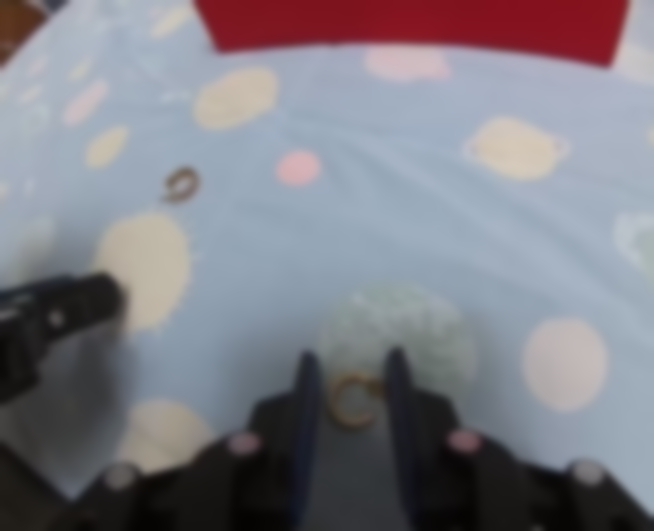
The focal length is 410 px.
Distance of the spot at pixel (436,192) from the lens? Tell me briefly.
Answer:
15.1 cm, roughly.
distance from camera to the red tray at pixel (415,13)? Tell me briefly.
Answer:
About 17.9 cm from the camera.
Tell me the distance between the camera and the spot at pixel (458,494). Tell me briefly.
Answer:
The camera is 6.1 cm from the spot at pixel (458,494).
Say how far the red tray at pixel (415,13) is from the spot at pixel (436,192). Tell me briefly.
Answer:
That's roughly 10.6 cm.
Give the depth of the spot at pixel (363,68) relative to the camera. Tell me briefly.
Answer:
It's about 19.5 cm away.
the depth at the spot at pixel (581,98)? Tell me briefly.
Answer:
The spot at pixel (581,98) sits about 15.7 cm away.
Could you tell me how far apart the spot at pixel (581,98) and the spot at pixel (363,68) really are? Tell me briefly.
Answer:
Looks like 11.2 cm.
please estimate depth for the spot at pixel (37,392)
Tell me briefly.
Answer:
The camera is 15.4 cm from the spot at pixel (37,392).
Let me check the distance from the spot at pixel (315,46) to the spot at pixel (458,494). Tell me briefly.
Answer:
Around 23.1 cm, point to point.
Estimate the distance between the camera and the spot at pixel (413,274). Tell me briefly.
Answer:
I'd say 13.9 cm.
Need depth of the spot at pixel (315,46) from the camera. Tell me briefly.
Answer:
Maybe 21.5 cm.
